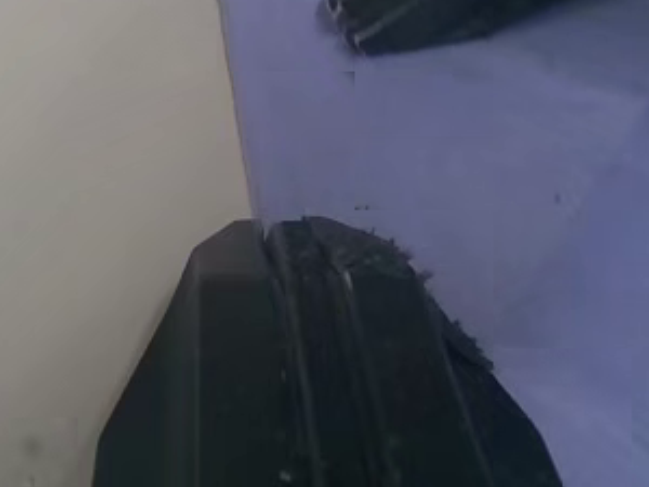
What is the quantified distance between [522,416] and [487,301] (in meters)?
0.032

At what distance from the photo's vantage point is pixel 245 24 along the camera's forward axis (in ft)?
0.359

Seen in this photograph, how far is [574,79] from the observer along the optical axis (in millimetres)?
112

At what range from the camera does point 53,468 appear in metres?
0.082

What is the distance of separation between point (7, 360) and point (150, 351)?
22mm

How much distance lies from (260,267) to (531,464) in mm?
26

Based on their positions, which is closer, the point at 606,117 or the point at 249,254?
the point at 249,254

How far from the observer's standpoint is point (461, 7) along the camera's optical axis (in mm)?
103

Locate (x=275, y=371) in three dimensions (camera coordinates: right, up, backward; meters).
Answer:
(-0.004, -0.009, -0.065)

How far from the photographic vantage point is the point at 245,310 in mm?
69

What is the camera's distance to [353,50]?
108 mm

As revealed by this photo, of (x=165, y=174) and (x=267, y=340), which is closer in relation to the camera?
(x=267, y=340)

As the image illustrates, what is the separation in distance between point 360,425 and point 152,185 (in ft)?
0.166

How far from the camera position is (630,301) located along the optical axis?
0.103 meters

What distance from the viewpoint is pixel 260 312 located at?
2.73 inches

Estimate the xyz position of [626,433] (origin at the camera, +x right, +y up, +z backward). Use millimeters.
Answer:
(32, -20, -96)

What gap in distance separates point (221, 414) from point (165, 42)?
65 millimetres

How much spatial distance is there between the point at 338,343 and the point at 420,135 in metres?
0.045

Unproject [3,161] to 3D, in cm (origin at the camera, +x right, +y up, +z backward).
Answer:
(-3.8, 1.0, -9.8)

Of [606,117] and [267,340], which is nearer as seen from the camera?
[267,340]

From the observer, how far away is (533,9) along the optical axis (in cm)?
11.0
